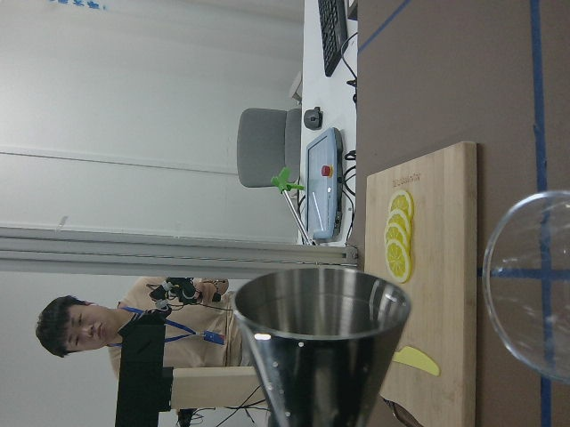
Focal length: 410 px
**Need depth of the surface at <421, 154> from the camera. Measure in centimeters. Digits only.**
56.2

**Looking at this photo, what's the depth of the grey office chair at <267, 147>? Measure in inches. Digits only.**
84.5

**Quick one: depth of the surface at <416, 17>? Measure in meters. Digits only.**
0.593

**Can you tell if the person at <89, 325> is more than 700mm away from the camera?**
Yes.

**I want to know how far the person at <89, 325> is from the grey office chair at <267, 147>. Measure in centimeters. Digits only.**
116.6

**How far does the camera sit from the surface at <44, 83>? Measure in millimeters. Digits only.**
2451

